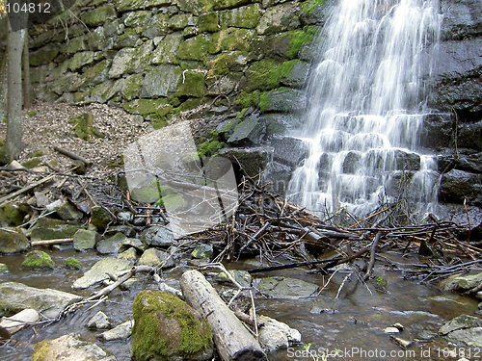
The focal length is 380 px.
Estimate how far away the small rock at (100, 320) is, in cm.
326.1
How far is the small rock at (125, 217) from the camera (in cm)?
707.0
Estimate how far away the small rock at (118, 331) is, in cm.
301.8
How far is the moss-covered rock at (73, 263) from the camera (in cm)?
520.7
